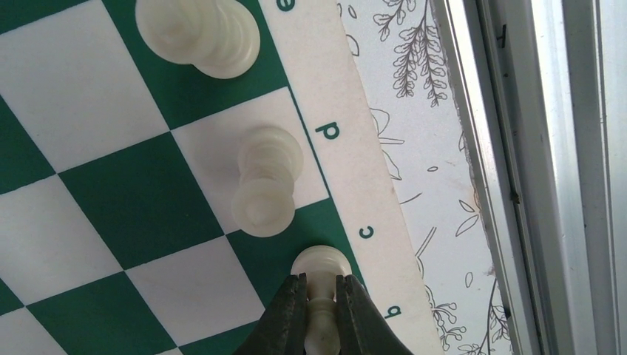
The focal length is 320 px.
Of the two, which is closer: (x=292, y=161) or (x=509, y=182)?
(x=292, y=161)

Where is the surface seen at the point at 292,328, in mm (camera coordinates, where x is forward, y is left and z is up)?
(63, 4, -30)

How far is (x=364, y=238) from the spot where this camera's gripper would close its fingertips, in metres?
0.03

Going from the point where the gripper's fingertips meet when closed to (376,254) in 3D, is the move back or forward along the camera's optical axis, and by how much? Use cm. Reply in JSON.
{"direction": "forward", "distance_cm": 1.8}

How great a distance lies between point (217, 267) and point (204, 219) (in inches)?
0.73

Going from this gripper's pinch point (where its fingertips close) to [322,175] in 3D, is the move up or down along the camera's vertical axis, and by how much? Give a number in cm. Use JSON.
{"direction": "up", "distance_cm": 3.5}

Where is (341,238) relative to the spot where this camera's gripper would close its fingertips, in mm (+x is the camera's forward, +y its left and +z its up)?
(15, -7, 13)

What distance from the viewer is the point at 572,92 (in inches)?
3.91

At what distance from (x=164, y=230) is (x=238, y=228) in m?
0.02

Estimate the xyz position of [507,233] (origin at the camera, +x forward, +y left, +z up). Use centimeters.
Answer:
(12.1, -7.4, -2.2)

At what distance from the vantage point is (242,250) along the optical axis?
10.8 centimetres

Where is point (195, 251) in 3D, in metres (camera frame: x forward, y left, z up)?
(0.107, 0.040, -0.025)

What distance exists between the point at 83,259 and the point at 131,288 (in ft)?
0.06

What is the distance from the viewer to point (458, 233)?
115 millimetres

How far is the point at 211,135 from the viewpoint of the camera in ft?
0.31

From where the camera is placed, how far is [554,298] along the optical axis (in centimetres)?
13.0

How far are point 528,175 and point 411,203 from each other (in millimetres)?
45

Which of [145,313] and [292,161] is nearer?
[292,161]

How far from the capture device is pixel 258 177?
6.7 cm

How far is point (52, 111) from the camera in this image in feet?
0.29

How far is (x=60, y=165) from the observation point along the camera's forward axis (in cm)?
9.4

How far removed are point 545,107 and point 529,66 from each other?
0.54 inches

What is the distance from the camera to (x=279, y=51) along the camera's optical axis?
89 millimetres

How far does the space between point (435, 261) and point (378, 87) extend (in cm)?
6.7
